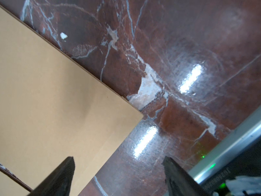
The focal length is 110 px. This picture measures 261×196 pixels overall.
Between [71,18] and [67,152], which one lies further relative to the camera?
[67,152]

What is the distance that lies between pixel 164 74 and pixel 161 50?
0.019m

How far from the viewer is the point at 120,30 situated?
0.095 meters

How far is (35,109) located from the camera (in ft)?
0.434

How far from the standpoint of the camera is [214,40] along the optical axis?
91 mm

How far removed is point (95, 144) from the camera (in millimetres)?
136

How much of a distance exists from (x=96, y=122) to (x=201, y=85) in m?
0.109

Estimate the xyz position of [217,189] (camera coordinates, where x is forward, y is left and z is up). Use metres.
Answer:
(0.115, -0.082, -0.081)

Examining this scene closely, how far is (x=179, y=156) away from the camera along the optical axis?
12.5 centimetres

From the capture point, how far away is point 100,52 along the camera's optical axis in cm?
10.3

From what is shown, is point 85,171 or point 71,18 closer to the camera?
point 71,18

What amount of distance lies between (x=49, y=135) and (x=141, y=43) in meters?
0.161

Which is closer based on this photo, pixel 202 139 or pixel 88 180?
pixel 202 139

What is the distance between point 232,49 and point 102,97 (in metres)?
0.113

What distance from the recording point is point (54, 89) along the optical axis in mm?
120

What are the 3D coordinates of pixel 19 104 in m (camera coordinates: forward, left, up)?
(0.134, 0.152, -0.008)

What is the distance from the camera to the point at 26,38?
10.6 centimetres
